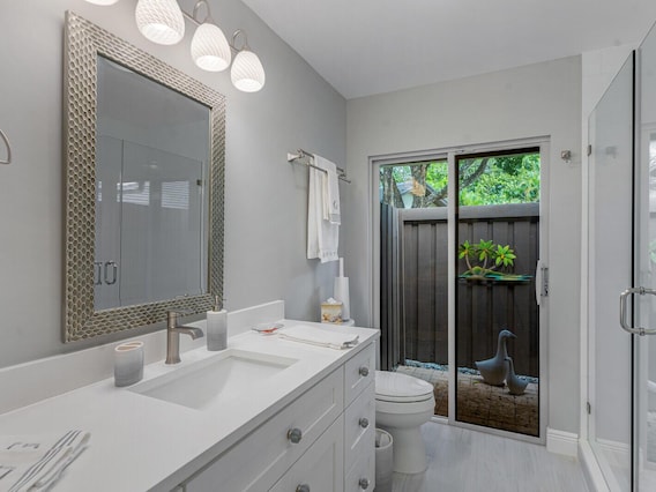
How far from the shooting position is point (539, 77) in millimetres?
2282

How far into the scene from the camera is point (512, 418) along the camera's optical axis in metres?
2.43

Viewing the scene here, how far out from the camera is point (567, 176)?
2220 mm

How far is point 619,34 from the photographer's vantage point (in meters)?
1.96

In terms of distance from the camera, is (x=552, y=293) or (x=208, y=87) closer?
(x=208, y=87)

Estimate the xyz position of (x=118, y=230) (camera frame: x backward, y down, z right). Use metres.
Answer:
(-1.16, -0.05, -0.66)

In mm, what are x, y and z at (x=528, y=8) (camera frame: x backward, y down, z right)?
(-1772, -1160, 980)

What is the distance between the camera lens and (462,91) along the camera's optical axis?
8.18ft

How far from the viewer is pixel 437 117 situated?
2570mm

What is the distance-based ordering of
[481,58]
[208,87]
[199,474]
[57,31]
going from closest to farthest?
[199,474], [57,31], [208,87], [481,58]

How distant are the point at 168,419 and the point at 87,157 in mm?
764

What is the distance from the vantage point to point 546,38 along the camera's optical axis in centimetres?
202

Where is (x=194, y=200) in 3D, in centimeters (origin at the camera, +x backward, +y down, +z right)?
(-146, -18, -53)

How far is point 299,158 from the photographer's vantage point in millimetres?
2180

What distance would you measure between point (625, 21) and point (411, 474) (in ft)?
8.67

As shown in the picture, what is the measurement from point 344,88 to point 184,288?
6.39 ft

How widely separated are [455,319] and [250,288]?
155 cm

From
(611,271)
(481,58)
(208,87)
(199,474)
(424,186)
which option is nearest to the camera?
(199,474)

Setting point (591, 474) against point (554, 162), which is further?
point (554, 162)

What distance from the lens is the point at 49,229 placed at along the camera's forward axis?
100 cm

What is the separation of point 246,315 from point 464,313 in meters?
1.61

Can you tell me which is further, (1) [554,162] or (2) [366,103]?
(2) [366,103]

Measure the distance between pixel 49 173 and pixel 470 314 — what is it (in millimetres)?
2448
